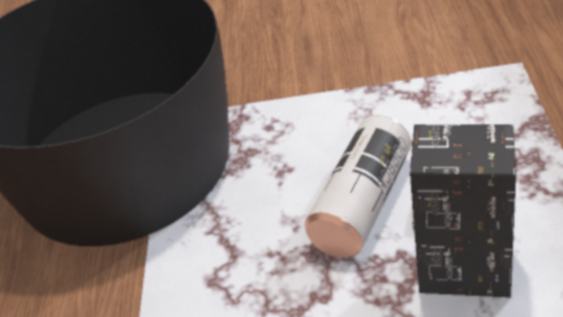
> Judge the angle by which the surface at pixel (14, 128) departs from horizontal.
80 deg
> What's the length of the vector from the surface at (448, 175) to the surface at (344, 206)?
129 millimetres
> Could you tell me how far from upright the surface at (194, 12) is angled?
4 deg
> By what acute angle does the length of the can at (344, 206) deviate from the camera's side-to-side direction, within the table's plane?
64 deg
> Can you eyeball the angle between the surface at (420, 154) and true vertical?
90 deg
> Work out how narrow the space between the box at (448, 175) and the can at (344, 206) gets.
38 millimetres
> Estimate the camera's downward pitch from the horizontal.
43 deg
